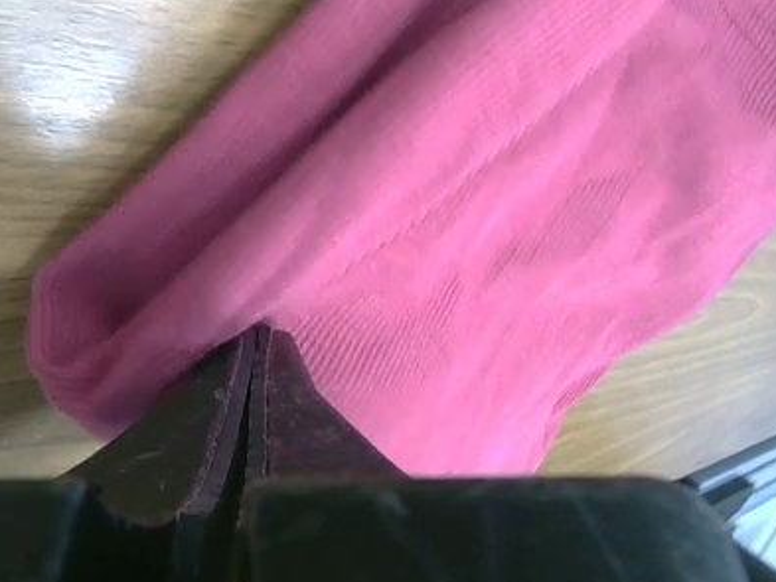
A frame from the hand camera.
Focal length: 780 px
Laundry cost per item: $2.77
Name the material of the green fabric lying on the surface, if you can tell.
The fabric is pink, not green.
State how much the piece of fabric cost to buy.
I can't tell what the fabric cost from a photo.
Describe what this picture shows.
A dark gripper is pinching a crumpled pink ribbed cloth lying on a wood-grain surface.
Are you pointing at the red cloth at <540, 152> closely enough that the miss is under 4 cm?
No.
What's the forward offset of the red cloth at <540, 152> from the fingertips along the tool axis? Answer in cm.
4.9 cm.
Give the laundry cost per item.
$2.77
